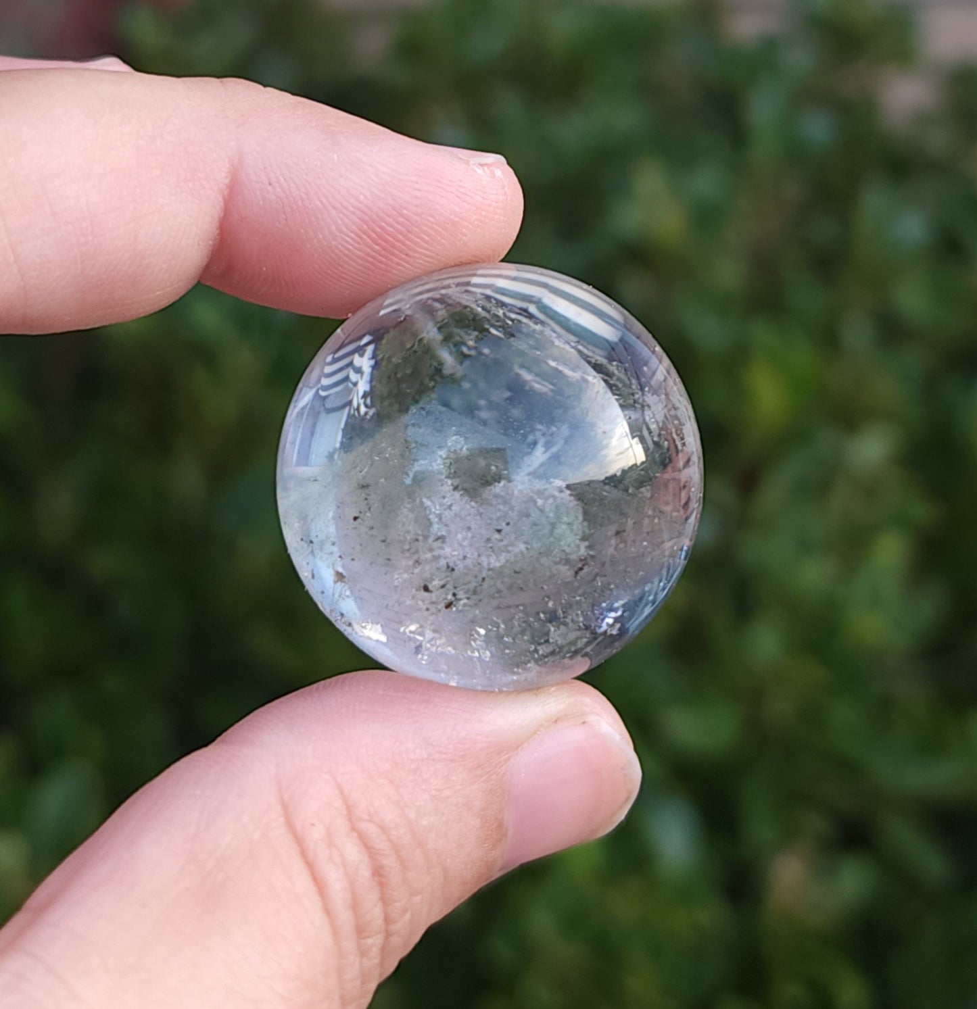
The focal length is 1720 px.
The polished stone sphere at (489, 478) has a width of 3 cm.
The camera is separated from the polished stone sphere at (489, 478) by 12 cm.
